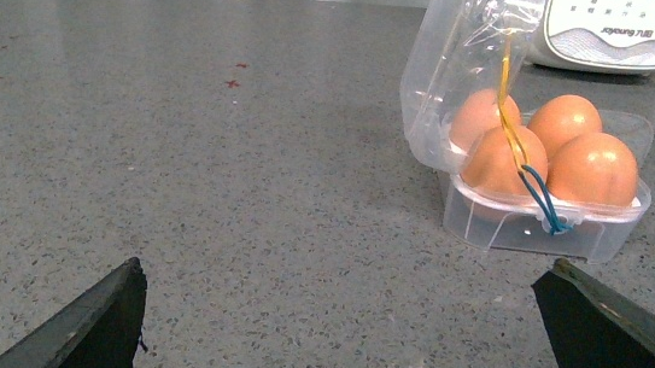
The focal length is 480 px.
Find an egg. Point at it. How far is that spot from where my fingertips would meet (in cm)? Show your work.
Where the fingertips would meet: at (340, 276), depth ≈ 10.2 cm
Egg: at (592, 170), depth ≈ 23.5 cm
Ahead = object depth - fingertip depth = 23.5 - 10.2 = 13.3 cm
Right of the fingertips ≈ 13.6 cm
Down from the fingertips ≈ -2.3 cm
Distance = √(ahead² + right² + down²) = √(13.3² + 13.6² + (-2.3)²) = 19.2 cm
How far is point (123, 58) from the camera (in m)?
0.479
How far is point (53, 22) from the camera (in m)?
0.575
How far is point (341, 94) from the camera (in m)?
0.430
